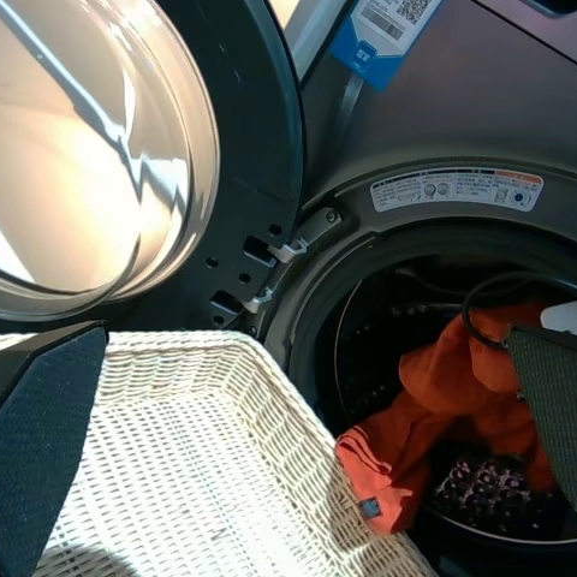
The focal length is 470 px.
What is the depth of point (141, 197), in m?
0.357
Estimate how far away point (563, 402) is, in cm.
8.7
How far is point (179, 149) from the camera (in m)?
0.341
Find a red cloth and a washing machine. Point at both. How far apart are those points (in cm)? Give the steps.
Red cloth: at (462, 384), depth ≈ 38.8 cm
Washing machine: at (197, 165), depth ≈ 35.2 cm
Difference in the image plane ≈ 27.5 cm
Depth difference = 38.8 − 35.2 = 3.6 cm
Total distance = √(difference in the image plane² + depth difference²) = √(27.5² + 3.6²) = 27.7 cm
